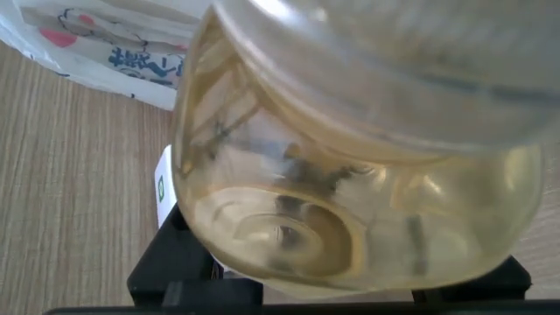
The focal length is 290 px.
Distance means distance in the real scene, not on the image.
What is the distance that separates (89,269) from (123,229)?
0.03 meters

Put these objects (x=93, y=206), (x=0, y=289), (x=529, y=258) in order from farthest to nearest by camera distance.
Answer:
(x=529, y=258) → (x=93, y=206) → (x=0, y=289)

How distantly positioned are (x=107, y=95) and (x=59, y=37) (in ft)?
0.21

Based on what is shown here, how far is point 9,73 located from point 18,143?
7.0 cm

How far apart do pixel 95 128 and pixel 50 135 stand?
0.03m

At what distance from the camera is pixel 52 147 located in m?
0.22

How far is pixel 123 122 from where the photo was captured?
0.846 feet

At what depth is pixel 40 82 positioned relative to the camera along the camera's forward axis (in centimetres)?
24.4

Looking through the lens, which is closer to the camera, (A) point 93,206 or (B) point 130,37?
(A) point 93,206

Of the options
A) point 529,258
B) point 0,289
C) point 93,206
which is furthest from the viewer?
point 529,258

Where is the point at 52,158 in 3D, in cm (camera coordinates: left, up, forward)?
(17.6, -0.3, 21.9)

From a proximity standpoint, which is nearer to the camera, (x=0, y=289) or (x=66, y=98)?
(x=0, y=289)

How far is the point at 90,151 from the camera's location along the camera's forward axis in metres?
0.23

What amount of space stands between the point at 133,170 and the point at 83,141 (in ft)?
0.15

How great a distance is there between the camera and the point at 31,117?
227mm

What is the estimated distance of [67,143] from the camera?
0.23m

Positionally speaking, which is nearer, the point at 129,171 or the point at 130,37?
the point at 129,171

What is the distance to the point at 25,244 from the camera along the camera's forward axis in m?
0.19

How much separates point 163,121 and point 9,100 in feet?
0.38

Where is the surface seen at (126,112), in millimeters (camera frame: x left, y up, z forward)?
(142, 40, 263)

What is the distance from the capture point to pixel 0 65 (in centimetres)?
23.8

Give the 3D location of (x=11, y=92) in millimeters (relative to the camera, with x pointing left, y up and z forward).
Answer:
(219, 52, 231)

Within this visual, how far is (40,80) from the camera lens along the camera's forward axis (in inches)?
9.62
